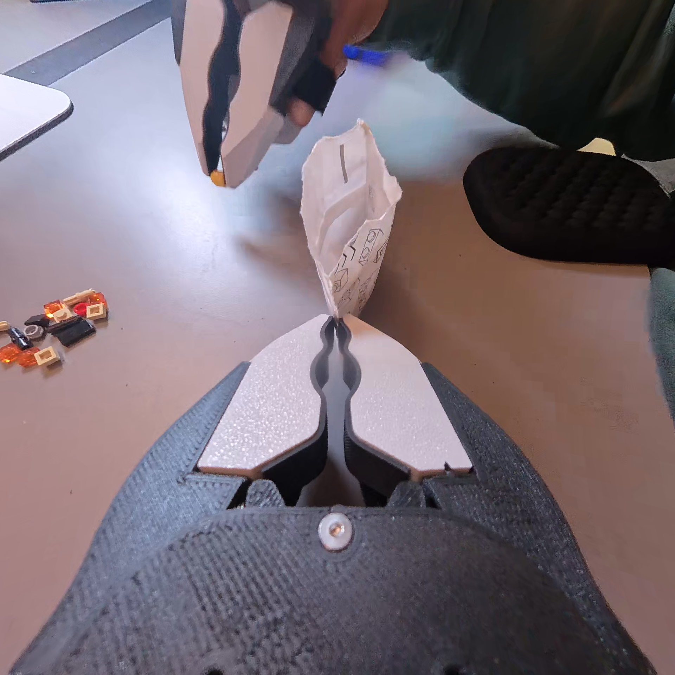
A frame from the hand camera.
Distance from camera: which is greater, the black fingerless glove at x=310, y=91 or the point at x=634, y=309?
The point at x=634, y=309, I'd say.
What's the distance from my viewpoint to the torn white paper bag at x=347, y=219?
Estimated at 11.8cm.
Camera-to-point at x=416, y=198 range?
Looks like 24.5cm.
Check which of the point at x=524, y=309 and the point at x=42, y=608 is farther from the camera.
Looks like the point at x=524, y=309.
how far is the point at x=634, y=309 from the point at x=229, y=40 in real life
It's about 31.6cm.
What's the depth to the point at x=229, y=40?
About 15.5cm.
